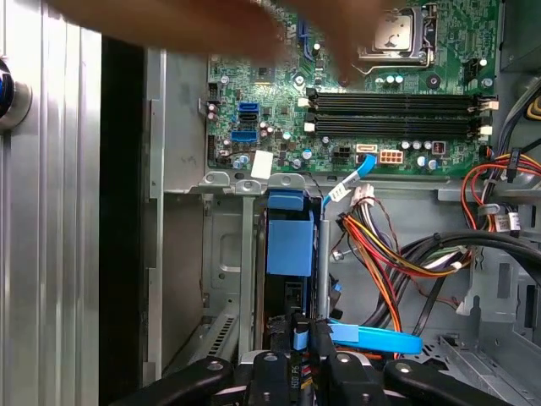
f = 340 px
Q1. Estimate the real-world distance between pixel (422, 52) and pixel (451, 128).
A1. About 7.1 centimetres.

Q2. Which sits further from the lens, pixel (103, 140) or pixel (13, 349)?
A2. Pixel (13, 349).

Q3. Tell me by how much pixel (60, 55) is farther from the camera than pixel (422, 52).
A3. About 4.7 centimetres.

Q4. Depth of pixel (451, 128) from the viewer?
A4. About 28.5 centimetres.

Q5. Determine the distance from pixel (13, 349) to pixel (103, 140).
A5. About 33.2 centimetres.

Q6. For this image, determine the depth of pixel (196, 292).
A6. About 29.8 centimetres.

Q7. What's the camera's distance to pixel (122, 76)?
A7. About 14.7 centimetres.

